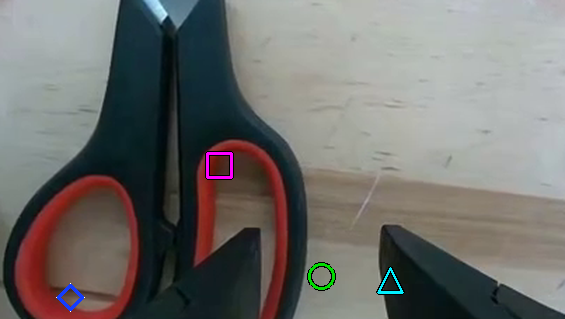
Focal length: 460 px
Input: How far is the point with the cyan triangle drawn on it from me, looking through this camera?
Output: 9.9 cm
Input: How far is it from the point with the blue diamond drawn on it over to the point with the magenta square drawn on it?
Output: 5.5 cm
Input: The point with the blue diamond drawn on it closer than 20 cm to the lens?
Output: yes
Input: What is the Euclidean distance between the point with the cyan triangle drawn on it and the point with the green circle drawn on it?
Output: 2.7 cm
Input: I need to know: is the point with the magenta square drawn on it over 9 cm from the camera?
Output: yes
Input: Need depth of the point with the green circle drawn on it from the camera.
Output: 12.2 cm
